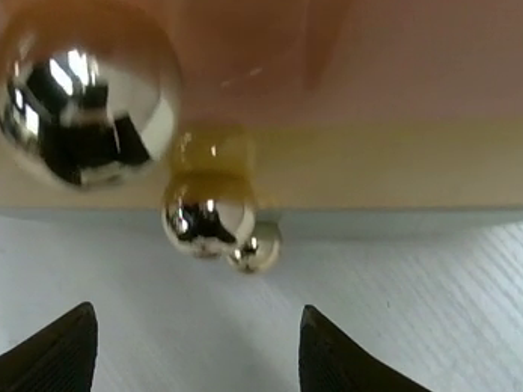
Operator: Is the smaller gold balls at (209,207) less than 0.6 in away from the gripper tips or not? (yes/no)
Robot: No.
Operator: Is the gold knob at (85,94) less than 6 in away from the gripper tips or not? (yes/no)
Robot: Yes.
